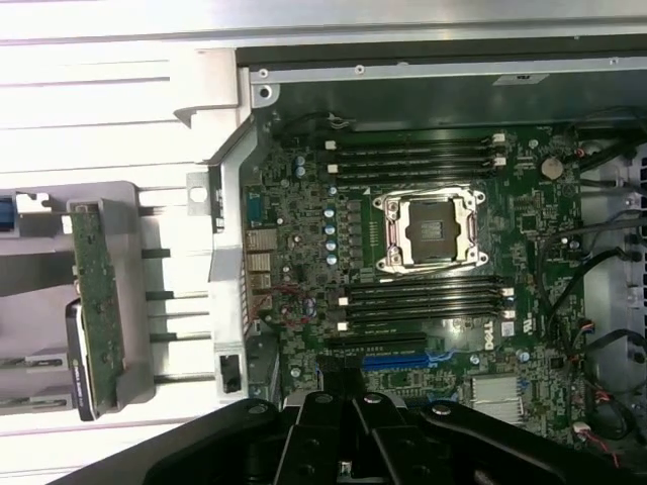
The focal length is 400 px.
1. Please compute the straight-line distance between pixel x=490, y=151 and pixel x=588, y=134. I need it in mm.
100 millimeters
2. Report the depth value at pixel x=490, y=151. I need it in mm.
354 millimeters
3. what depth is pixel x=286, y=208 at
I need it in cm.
36 centimeters
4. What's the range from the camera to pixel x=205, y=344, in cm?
38 centimeters
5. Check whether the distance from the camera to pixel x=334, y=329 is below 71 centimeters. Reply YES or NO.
YES
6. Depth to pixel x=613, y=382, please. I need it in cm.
38 centimeters
